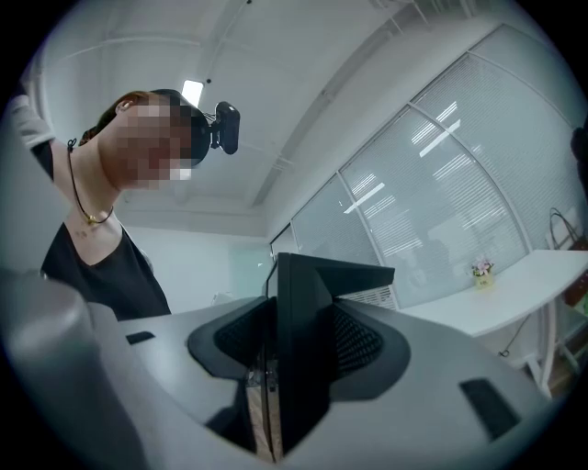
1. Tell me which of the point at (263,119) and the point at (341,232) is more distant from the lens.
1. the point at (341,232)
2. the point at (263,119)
2
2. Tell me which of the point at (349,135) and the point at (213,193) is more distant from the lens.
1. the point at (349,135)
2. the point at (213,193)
2
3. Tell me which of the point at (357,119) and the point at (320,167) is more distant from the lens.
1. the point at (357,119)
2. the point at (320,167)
2
